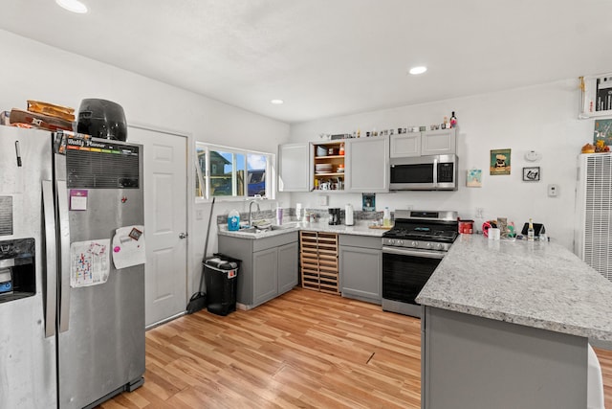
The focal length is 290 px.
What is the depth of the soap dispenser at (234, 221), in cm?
376.0
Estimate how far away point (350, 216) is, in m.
4.25
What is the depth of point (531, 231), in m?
2.91
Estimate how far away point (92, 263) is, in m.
1.82
